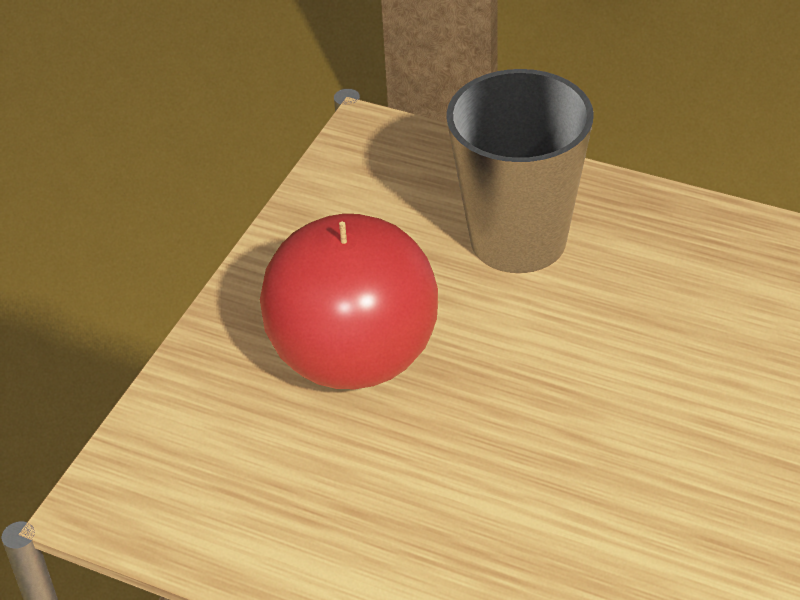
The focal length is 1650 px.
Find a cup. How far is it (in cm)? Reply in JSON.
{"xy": [524, 190], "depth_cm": 72.4}
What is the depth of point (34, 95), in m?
2.827
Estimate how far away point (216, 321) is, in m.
0.757
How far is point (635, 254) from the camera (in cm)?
77.6
